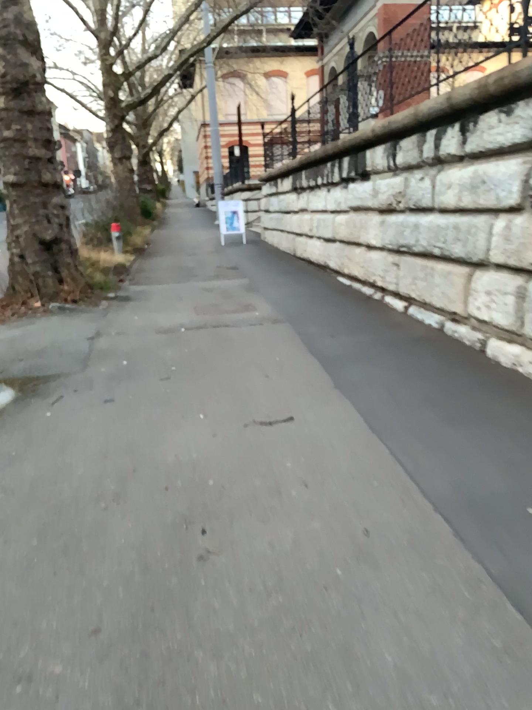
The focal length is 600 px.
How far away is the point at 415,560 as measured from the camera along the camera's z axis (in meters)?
2.33

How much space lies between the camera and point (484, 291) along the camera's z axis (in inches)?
190

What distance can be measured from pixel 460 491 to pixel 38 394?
3225 mm

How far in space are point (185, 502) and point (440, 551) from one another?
1.20 metres

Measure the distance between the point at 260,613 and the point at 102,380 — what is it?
3042 mm

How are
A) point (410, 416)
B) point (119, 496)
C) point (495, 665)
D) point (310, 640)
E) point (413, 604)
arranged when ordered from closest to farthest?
1. point (495, 665)
2. point (310, 640)
3. point (413, 604)
4. point (119, 496)
5. point (410, 416)

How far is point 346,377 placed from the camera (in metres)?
4.52

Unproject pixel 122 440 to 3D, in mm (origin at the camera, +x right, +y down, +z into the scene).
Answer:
(-873, 573, 3639)

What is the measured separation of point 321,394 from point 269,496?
4.68ft

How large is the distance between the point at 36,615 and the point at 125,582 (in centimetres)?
33

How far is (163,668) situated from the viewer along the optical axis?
6.19 feet

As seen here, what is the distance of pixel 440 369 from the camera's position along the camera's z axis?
458 centimetres

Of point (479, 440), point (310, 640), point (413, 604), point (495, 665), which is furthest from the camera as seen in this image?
point (479, 440)

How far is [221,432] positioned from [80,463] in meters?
0.84

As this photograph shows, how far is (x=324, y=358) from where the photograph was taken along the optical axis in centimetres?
500

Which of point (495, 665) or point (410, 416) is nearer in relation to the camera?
point (495, 665)

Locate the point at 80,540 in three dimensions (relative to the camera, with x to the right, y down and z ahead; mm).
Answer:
(-812, 851, 2621)

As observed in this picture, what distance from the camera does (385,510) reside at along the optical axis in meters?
2.70

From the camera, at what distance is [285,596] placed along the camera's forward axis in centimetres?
218

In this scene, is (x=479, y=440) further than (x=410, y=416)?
No

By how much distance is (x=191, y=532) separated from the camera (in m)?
2.62

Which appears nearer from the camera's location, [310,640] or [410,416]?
[310,640]

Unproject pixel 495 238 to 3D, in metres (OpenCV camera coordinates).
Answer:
(1.81, -0.85, 4.67)
